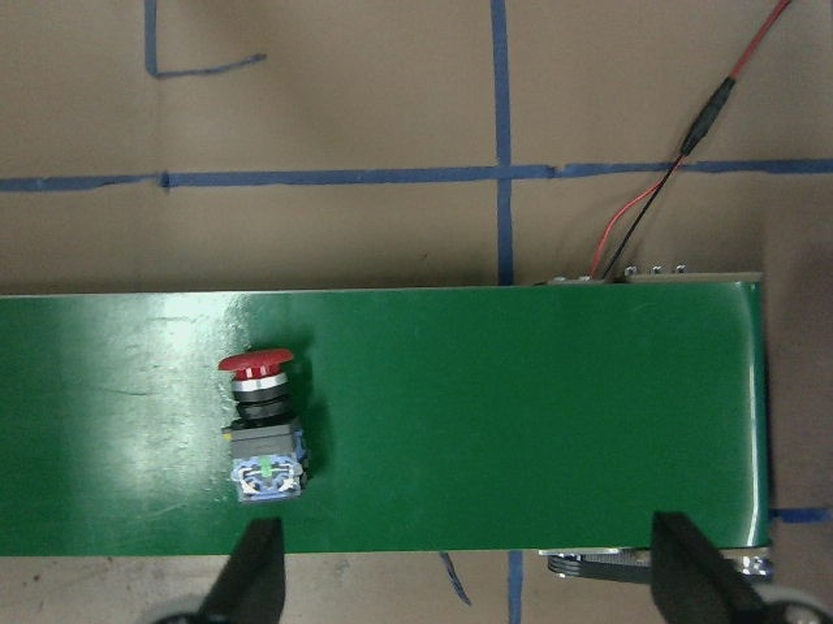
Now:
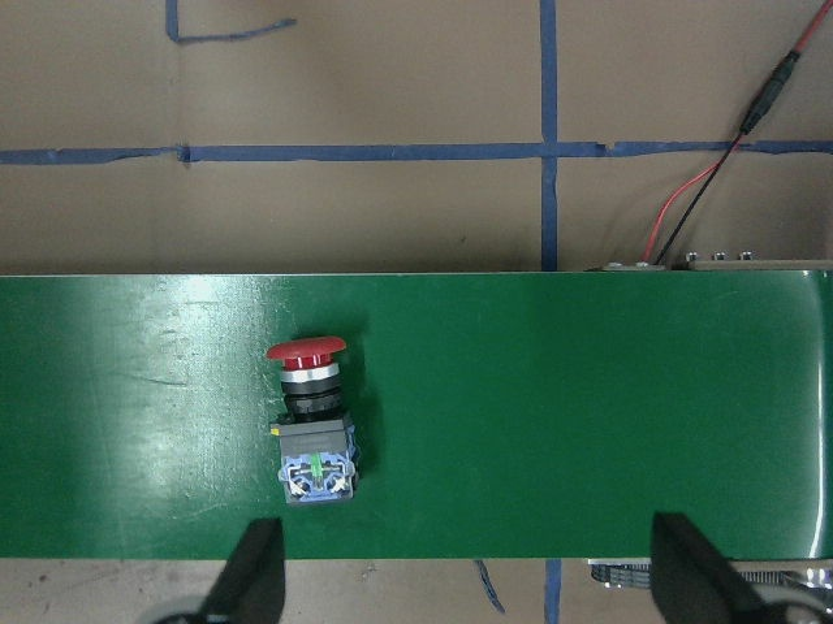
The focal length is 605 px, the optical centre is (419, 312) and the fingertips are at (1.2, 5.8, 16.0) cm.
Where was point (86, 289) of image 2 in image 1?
[55, 308]
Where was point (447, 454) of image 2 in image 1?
[392, 455]
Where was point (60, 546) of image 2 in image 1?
[36, 545]
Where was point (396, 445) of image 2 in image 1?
[343, 447]
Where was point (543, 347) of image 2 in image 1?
[484, 356]
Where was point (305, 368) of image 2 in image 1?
[253, 378]
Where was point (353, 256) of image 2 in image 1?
[320, 274]
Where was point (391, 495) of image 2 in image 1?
[337, 493]
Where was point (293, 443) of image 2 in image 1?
[244, 447]
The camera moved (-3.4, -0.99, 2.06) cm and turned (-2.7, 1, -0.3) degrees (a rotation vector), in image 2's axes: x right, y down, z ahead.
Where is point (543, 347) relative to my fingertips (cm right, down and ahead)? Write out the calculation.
In image 1: (484, 356)
Lens distortion: small
Corrected for the turn = (484, 356) rotated by (2.7, -1, 0.3) degrees = (473, 328)
Parallax in x = 473 - 543 = -70 px
Pixels from centre = 473 - 419 = 54 px
Depth = (focal length * move right - pixels from centre * move ahead) / parallax = (605 * (-3.4) - 54 * 2.06) / (-70) = (-2057 - 111.24) / (-70) = -2168.24 / (-70) = 31.0 cm
Right of the camera = (x - centre x) * depth / focal length = (543 - 419) * 31.0 / 605 = 6.4 cm
Down from the camera = (y - centre y) * depth / focal length = (347 - 312) * 31.0 / 605 = 1.8 cm
From the fingertips = (right, down, depth) - fingertips = (6.4, 1.8, 31.0) - (1.2, 5.8, 16.0) = (5.2, -4.0, 15.0) cm
Would closing now pinch that exact spot? no
